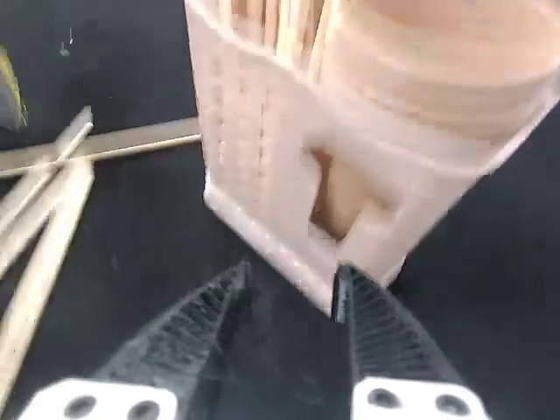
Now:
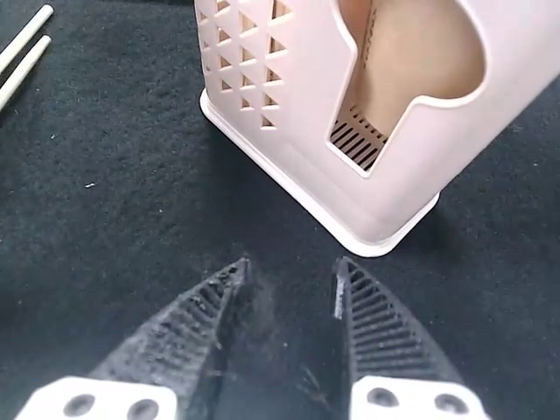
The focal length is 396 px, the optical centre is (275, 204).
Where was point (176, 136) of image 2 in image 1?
[186, 208]
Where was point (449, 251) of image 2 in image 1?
[411, 302]
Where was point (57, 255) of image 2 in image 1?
[90, 313]
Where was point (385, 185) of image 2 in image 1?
[351, 256]
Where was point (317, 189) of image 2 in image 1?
[301, 253]
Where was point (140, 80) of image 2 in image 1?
[156, 161]
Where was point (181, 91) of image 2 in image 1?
[190, 170]
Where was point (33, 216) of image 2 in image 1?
[70, 280]
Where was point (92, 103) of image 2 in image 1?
[117, 182]
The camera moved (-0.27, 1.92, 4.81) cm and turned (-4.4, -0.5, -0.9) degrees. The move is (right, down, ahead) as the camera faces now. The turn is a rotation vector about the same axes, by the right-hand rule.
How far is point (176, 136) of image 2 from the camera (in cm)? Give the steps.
In image 1: (186, 208)
Lens distortion: small
With the camera's turn undone = (186, 208) rotated by (4.4, 0.5, 0.9) degrees = (190, 176)
Shift in y = 176 - 136 = 40 px
Pixels from centre = 176 - 204 = -28 px
Depth = (focal length × move down - pixels from centre × move ahead) / shift = (396 × 1.92 - (-28) × 4.81) / 40 = (760.32 - (-134.68)) / 40 = 895 / 40 = 22.4 cm
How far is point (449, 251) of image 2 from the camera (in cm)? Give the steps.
In image 1: (411, 302)
Lens distortion: small
With the camera's turn undone = (411, 302) rotated by (4.4, 0.5, 0.9) degrees = (411, 273)
Shift in x = 411 - 449 = -38 px
Pixels from centre = 411 - 275 = 136 px
Depth = (focal length × move right - pixels from centre × move ahead) / shift = (396 × (-0.27) - 136 × 4.81) / (-38) = (-106.92 - 654.16) / (-38) = -761.08 / (-38) = 20.0 cm
